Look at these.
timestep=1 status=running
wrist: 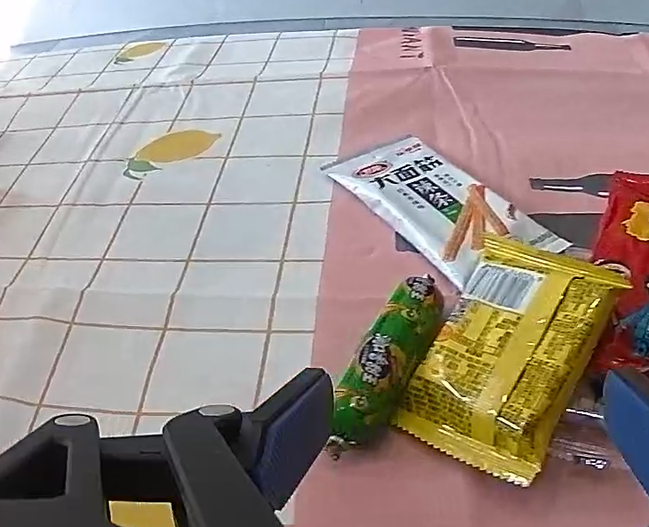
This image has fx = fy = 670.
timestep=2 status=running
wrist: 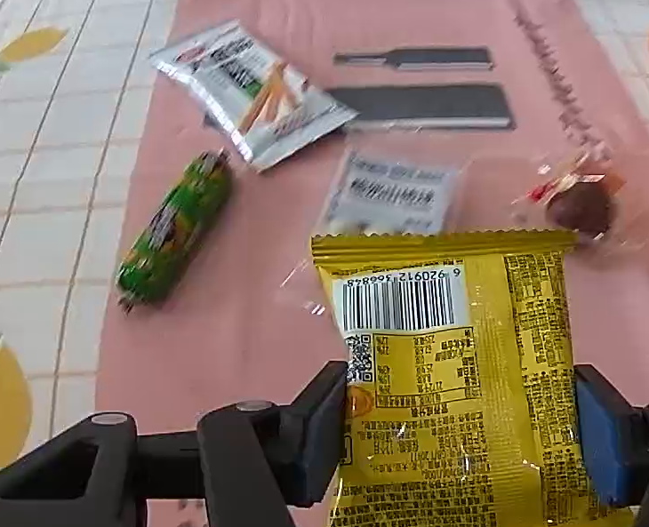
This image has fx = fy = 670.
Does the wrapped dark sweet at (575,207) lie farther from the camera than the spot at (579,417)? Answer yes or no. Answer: yes
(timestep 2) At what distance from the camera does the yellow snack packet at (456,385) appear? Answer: Looks like 144mm.
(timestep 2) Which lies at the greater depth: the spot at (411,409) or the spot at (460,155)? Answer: The spot at (460,155) is the more distant one.
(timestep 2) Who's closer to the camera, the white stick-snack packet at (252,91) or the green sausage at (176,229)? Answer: The nearer one is the green sausage.
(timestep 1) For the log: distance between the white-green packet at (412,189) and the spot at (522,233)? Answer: I'd say 64mm.
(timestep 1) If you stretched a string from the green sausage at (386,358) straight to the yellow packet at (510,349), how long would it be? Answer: approx 47mm
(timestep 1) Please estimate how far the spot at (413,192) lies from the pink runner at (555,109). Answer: That's roughly 151mm.
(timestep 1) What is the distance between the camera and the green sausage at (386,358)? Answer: The depth is 247mm.
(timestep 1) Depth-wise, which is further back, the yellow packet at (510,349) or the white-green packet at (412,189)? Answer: My answer is the white-green packet.
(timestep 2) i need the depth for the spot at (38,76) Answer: Its depth is about 402mm.
